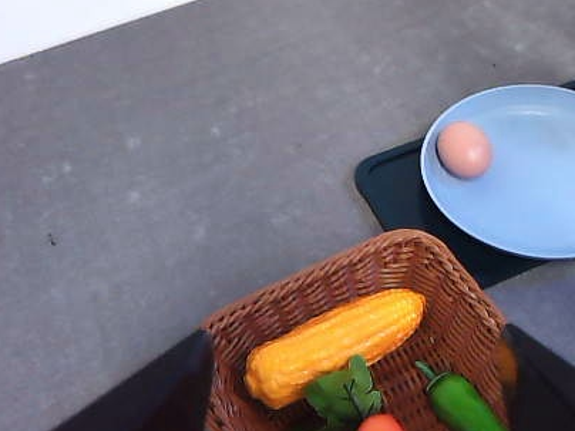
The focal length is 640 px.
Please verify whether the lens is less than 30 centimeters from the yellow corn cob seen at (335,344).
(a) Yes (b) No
b
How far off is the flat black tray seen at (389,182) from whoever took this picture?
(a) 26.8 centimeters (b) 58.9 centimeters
b
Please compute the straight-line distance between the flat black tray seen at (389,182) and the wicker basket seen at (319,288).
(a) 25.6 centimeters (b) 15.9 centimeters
b
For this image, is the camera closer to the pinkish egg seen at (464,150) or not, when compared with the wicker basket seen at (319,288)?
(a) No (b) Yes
a
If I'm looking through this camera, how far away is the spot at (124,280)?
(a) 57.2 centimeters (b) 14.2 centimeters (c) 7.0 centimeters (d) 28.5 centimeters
a
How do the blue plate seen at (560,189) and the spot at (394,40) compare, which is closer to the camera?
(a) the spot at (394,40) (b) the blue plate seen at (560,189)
b
